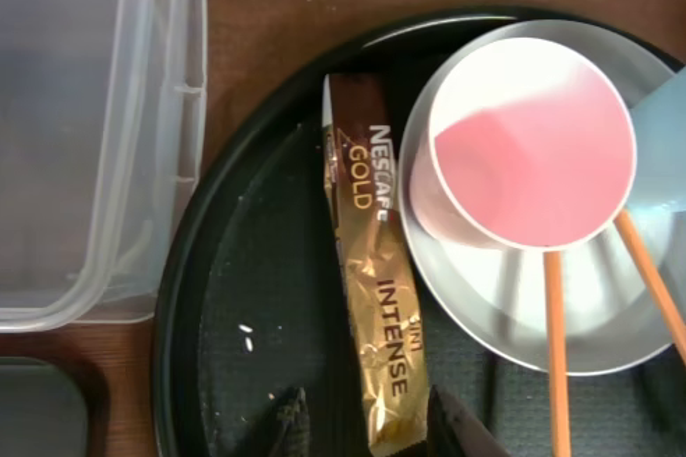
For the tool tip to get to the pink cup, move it 0.076 metres right, 0.028 metres up and 0.112 metres forward.
